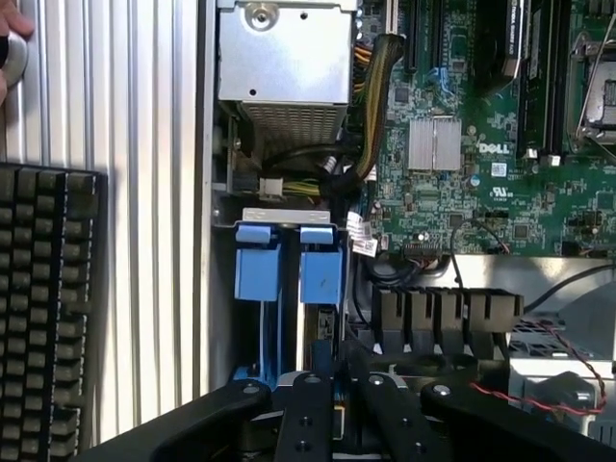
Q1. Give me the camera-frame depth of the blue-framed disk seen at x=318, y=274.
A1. I'd estimate 194 mm.

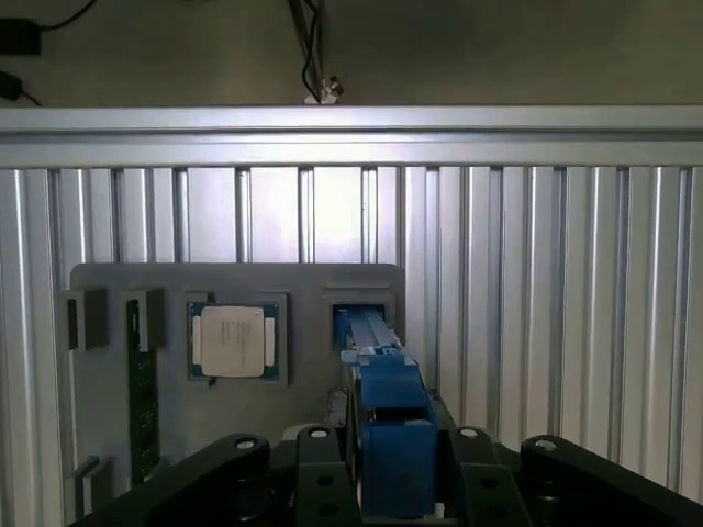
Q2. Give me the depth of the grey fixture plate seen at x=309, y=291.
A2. I'd estimate 266 mm.

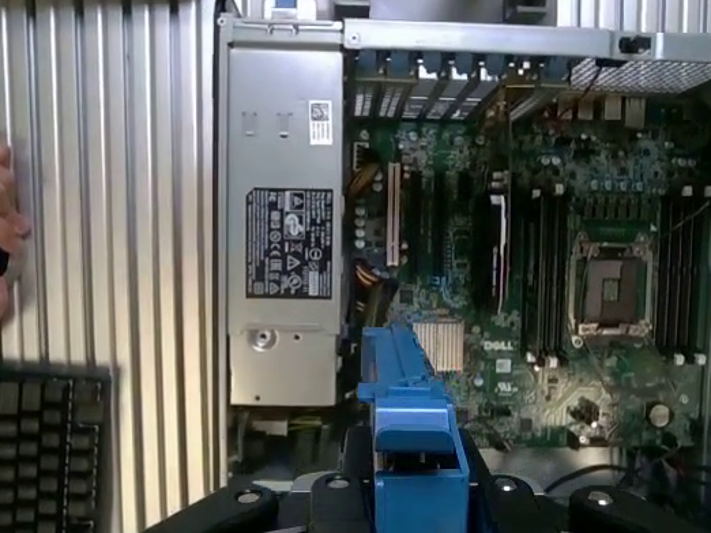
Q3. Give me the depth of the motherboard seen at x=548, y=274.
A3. I'd estimate 463 mm.

